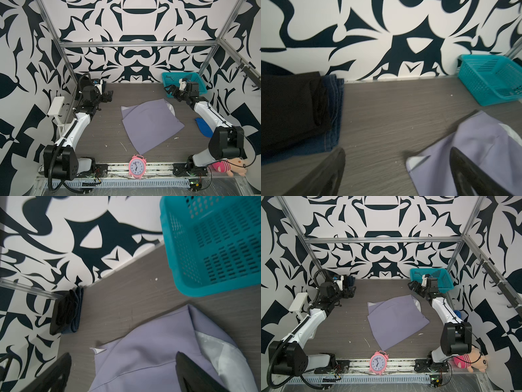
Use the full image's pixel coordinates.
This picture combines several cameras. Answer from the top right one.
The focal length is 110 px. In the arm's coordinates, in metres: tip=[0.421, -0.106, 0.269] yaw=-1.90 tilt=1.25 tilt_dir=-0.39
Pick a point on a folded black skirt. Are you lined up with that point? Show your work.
Folded black skirt: pixel (273, 106)
Going straight down, the gripper lands at: (375, 191)
Gap right in the image ≈ -0.243 m
Gap up in the image ≈ 0.121 m
Image right, in the arm's axes = (cos(yaw), sin(yaw)) = (cos(-1.90), sin(-1.90)) = (-0.323, -0.946)
Image up, in the arm's axes = (-sin(yaw), cos(yaw)) = (0.946, -0.323)
Move = gap right × image right + gap up × image up = -0.243 × (-0.323, -0.946) + 0.121 × (0.946, -0.323) = (0.193, 0.191) m
Goal = tip + move = (0.421, -0.106) + (0.193, 0.191) = (0.614, 0.085) m
Length of the move = √(0.193² + 0.191²) = 0.272 m
Lined up (within 0.02 m)? 0.272 ≥ 0.02, so no
